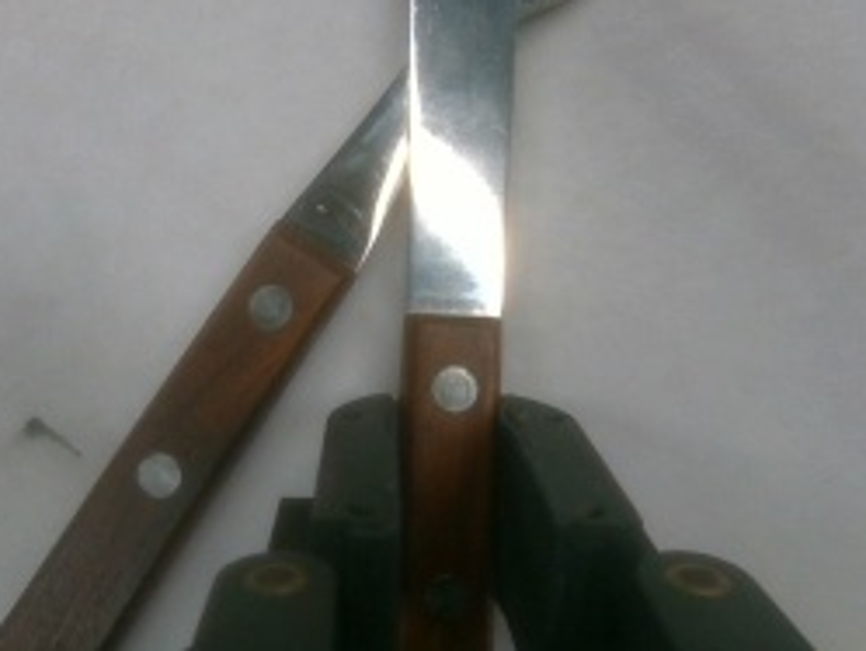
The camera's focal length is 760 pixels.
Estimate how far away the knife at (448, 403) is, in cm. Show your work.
Actual size: about 1.1 cm
Opposite edges: (401, 401), (494, 405)
Size in pixels = sqrt((494 - 401)^2 + (405 - 401)^2) = 93 px
Distance from the camera = focal length * actual size / size in pixels = 760 * 1.1 / 93 = 9.0 cm
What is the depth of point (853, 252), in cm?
10.9
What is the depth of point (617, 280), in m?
0.109
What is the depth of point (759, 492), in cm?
11.0
